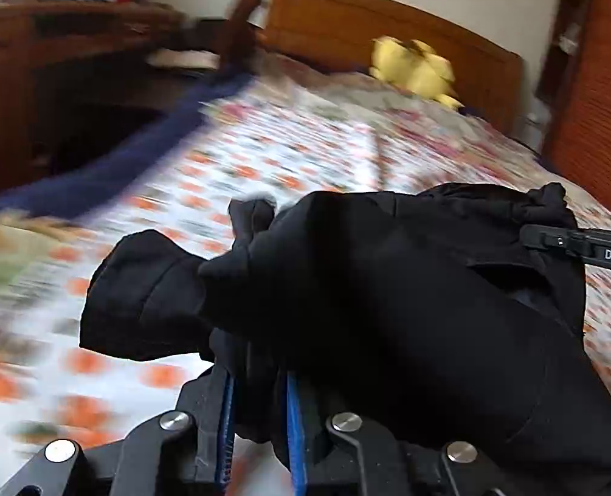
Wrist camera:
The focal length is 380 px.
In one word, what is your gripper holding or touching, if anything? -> Clothing
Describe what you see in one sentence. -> My gripper is at a dark piece of fabric above a bed with an orange-spotted white cover, with a headboard and a yellow object in the background.
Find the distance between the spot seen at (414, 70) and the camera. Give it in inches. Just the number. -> 61.8
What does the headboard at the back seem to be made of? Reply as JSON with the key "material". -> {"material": "wood"}
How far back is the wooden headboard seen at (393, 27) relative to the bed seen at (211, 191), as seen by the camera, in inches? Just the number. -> 49.2
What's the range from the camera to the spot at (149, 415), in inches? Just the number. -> 6.9
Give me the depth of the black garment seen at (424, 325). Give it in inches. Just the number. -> 3.9
